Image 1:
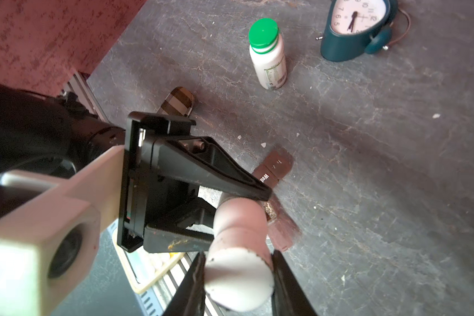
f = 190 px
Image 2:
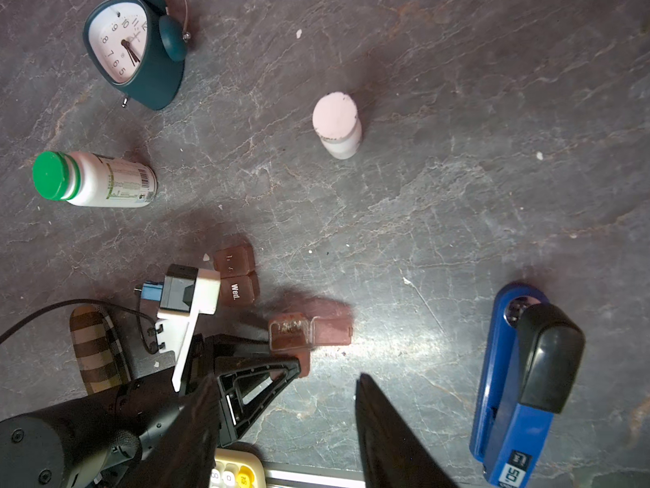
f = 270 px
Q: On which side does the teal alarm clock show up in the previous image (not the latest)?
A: Right.
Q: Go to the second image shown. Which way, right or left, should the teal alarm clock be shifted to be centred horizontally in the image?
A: Right.
